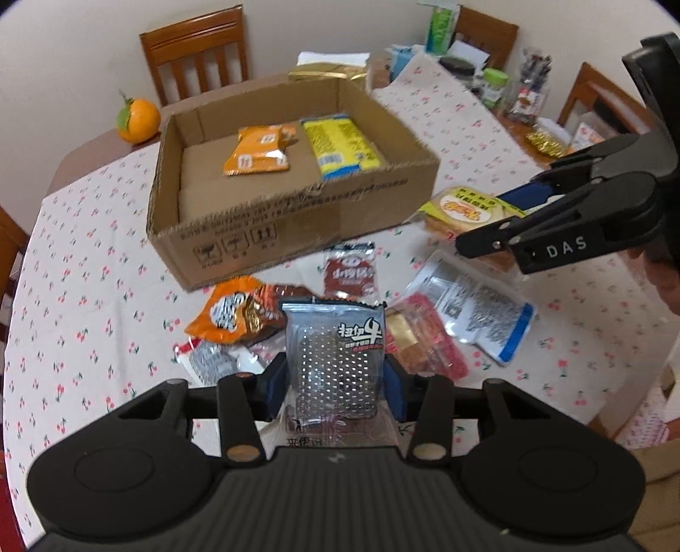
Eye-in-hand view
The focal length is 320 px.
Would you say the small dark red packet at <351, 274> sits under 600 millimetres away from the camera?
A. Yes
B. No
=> A. Yes
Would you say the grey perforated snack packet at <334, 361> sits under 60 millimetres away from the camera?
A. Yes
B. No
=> B. No
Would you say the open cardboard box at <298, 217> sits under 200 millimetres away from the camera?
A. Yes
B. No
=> B. No
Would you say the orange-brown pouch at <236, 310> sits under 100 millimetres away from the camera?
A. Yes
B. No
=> B. No
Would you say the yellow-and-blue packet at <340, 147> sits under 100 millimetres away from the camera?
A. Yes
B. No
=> B. No
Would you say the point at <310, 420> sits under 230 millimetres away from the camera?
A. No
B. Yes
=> B. Yes
